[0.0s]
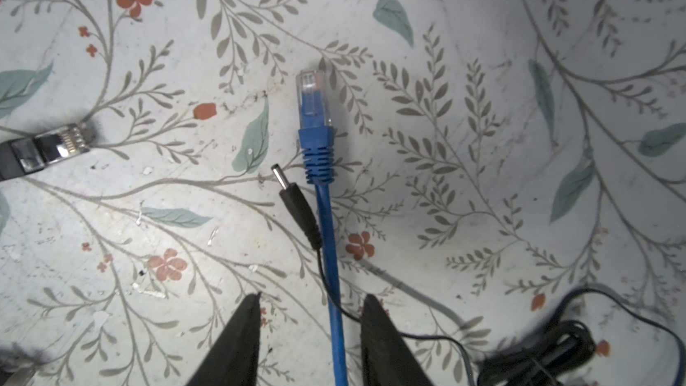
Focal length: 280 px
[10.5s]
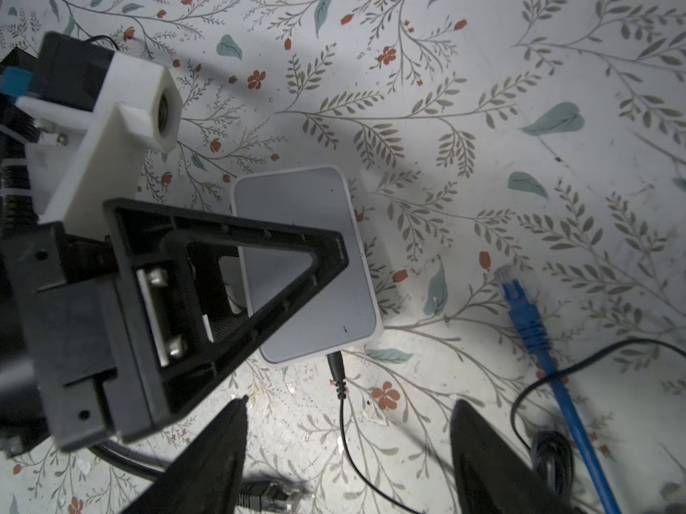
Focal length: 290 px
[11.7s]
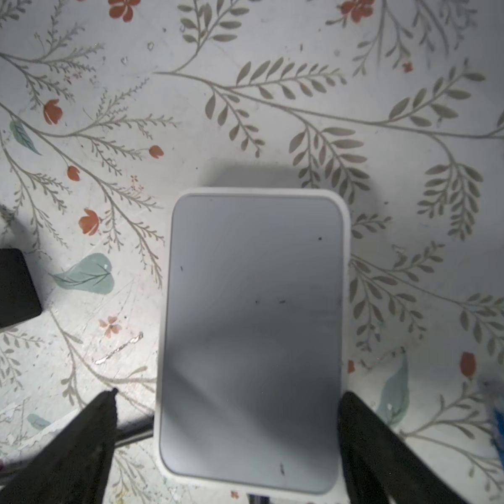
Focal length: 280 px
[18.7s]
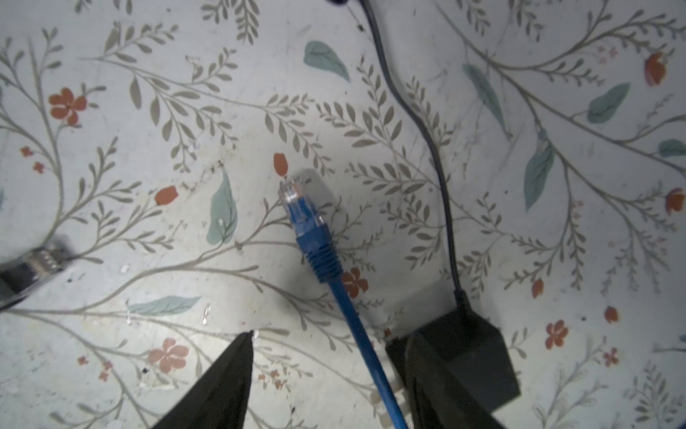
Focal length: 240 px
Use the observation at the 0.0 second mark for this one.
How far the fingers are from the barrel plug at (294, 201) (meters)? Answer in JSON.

{"estimate_m": 0.038}

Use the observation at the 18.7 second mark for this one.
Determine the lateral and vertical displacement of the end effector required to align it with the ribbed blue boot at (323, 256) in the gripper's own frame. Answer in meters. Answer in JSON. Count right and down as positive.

{"right_m": -0.002, "down_m": -0.025}

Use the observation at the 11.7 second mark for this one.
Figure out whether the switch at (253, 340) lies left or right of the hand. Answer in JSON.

{"estimate": "right"}

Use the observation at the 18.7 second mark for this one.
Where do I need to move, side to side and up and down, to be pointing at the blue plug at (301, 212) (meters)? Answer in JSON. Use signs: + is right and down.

{"right_m": -0.011, "down_m": -0.040}

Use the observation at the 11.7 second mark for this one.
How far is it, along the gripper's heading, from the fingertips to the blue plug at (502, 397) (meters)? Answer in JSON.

{"estimate_m": 0.016}

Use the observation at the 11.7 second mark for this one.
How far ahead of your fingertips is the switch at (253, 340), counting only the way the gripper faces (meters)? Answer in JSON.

{"estimate_m": 0.015}

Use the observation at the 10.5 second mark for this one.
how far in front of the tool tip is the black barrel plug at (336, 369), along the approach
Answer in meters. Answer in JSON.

{"estimate_m": 0.064}

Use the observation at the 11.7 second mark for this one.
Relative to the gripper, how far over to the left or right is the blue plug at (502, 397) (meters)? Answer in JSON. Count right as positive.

{"right_m": 0.116}

